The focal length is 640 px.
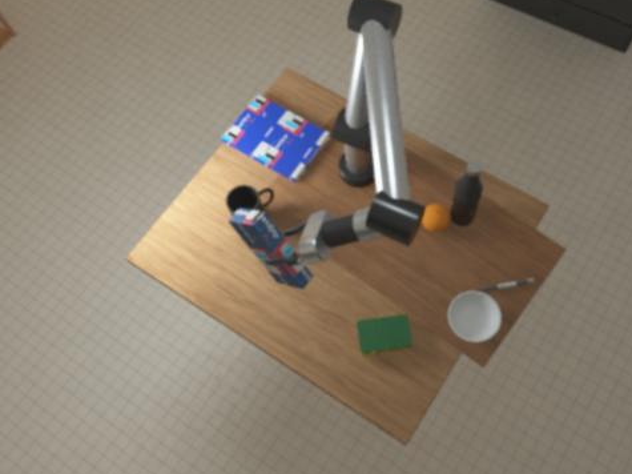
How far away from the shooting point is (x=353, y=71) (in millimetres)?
1312

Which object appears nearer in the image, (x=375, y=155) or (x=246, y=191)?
(x=375, y=155)

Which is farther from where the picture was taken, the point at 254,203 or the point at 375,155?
the point at 254,203

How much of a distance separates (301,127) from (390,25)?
476 millimetres

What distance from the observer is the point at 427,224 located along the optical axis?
146.8cm

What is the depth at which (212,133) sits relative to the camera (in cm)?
256.9

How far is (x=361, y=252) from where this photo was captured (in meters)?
1.504

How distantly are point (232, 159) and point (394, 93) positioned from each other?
59.5cm

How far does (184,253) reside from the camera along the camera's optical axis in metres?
1.548

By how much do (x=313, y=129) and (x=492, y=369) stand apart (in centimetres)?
102.9

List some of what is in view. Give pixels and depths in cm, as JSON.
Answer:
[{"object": "box", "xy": [269, 246], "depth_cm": 121.4}, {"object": "book", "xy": [276, 137], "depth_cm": 162.9}, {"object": "sponge", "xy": [385, 334], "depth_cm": 139.2}, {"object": "bottle", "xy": [467, 195], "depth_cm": 137.2}]

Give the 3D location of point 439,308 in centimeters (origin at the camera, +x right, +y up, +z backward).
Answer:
(27.8, -16.0, -143.1)

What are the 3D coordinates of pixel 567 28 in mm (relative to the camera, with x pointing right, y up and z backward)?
(1034, 858, -2595)

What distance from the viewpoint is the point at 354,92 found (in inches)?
52.53

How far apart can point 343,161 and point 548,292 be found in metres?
1.025

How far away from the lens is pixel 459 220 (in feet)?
4.857

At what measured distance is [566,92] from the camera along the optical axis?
8.188 ft
